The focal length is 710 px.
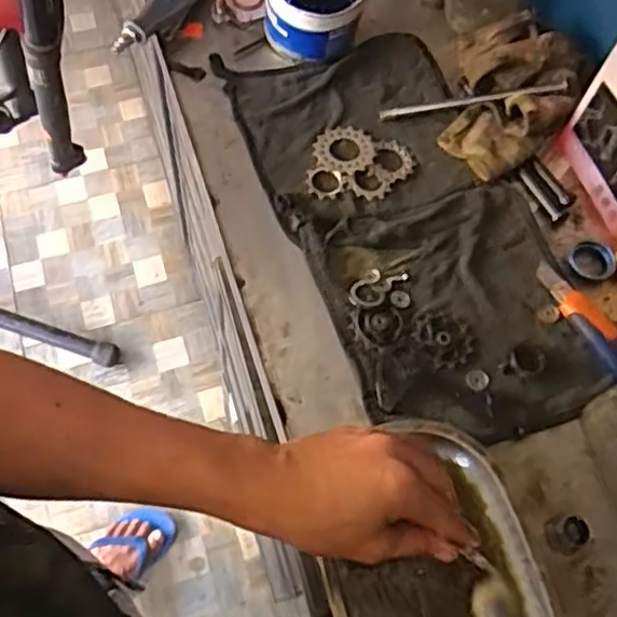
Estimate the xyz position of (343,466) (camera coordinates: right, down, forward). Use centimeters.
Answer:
(2.1, 9.5, 44.1)

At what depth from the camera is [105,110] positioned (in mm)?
1667

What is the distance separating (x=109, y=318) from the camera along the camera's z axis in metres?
1.491

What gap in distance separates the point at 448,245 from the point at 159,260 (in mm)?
1032

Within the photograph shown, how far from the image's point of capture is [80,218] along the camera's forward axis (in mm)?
1589

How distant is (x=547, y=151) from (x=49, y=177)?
1.218 m

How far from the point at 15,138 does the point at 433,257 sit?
4.133 feet

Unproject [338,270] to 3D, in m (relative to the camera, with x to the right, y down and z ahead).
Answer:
(0.026, -0.035, 0.637)

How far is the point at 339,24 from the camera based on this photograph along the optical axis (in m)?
0.661

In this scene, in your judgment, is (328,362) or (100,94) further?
(100,94)

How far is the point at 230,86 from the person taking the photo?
0.704 meters

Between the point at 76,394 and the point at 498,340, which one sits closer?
the point at 76,394

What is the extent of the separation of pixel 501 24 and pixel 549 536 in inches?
18.42

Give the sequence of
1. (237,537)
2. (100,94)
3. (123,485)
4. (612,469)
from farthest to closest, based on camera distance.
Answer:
(100,94)
(237,537)
(612,469)
(123,485)

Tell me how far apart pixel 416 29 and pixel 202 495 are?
22.84 inches

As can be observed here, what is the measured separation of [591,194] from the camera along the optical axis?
66.9cm

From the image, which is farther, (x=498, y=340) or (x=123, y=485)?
(x=498, y=340)

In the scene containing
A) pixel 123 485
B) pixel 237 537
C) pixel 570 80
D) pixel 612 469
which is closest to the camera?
pixel 123 485

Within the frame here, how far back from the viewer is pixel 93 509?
131.2cm

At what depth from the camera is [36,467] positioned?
0.404 meters

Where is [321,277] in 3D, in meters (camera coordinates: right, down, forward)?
(0.012, -0.028, 0.632)

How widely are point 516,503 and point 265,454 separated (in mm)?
231

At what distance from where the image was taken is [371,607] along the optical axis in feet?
1.794
